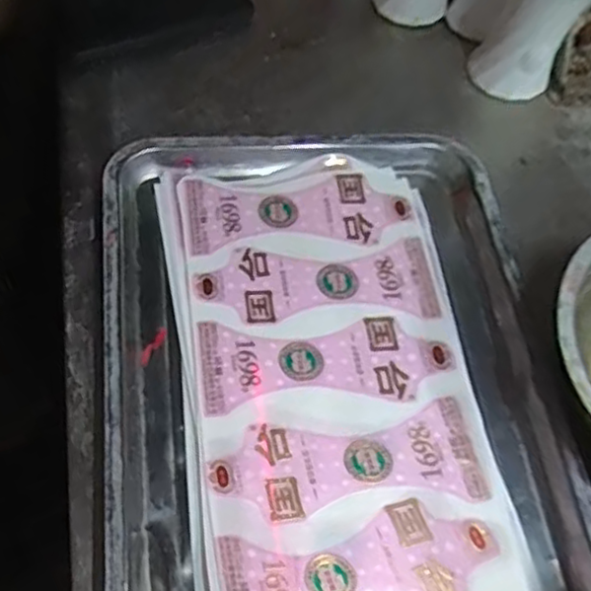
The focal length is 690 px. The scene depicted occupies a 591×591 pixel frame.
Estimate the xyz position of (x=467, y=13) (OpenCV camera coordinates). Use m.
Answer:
(0.126, -0.216, 0.625)

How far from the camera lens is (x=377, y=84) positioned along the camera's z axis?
1.950 ft

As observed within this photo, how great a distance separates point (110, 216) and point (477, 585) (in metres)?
0.304

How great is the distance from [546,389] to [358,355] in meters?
0.105

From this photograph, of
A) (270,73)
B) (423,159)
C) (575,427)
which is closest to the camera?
(575,427)

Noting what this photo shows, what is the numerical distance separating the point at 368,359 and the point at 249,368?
73mm

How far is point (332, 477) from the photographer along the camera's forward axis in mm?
384

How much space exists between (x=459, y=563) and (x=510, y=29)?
0.392 m

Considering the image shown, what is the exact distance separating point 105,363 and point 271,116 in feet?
0.861

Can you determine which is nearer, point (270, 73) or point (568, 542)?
point (568, 542)

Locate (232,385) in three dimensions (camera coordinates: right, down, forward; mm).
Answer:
(-39, 55, 404)

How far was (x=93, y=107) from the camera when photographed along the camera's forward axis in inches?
20.64

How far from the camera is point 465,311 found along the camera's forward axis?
18.14 inches

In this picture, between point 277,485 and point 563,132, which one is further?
point 563,132

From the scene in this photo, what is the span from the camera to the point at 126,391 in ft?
1.243

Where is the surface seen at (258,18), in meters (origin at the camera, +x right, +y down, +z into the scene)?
(-0.038, -0.222, 0.609)

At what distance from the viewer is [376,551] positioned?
36.2cm

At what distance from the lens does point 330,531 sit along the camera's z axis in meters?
0.364

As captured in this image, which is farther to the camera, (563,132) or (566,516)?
(563,132)

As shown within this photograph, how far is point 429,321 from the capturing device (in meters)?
0.457

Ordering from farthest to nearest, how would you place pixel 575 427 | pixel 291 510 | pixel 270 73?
pixel 270 73 → pixel 575 427 → pixel 291 510

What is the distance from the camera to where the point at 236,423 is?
1.279ft

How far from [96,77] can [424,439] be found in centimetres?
36.0
